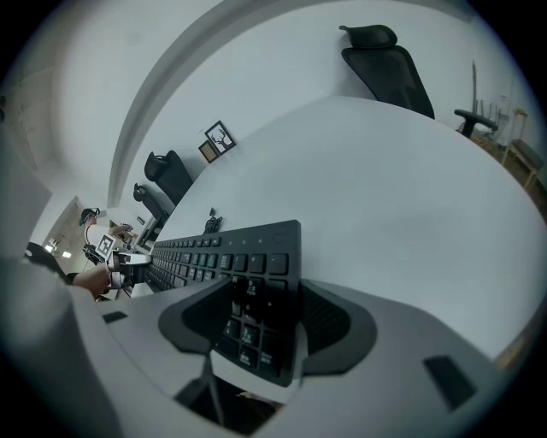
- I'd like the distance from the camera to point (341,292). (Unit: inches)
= 3
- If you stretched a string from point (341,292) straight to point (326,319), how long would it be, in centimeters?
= 2
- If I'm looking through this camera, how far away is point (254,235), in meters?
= 0.12
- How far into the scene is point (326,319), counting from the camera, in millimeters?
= 64
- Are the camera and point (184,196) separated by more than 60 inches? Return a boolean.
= false
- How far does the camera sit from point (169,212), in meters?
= 1.36
